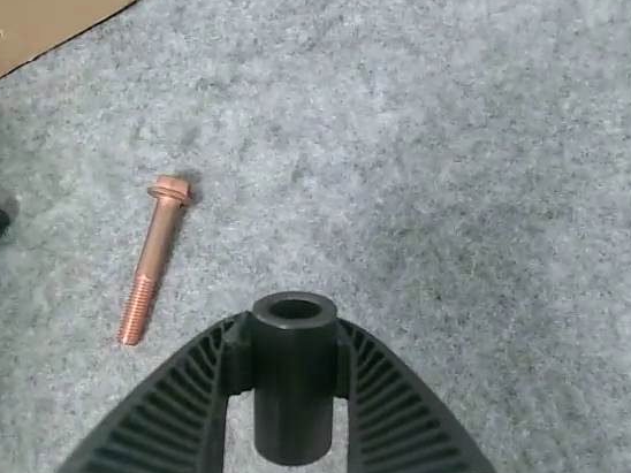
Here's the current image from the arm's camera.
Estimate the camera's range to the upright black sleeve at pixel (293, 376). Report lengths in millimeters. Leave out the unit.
114

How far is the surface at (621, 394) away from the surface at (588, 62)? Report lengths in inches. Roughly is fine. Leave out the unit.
6

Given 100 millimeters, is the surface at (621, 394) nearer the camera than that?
No.

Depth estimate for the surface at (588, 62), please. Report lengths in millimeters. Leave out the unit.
231

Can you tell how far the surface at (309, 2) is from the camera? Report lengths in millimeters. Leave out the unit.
266

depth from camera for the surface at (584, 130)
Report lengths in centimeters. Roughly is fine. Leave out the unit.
22

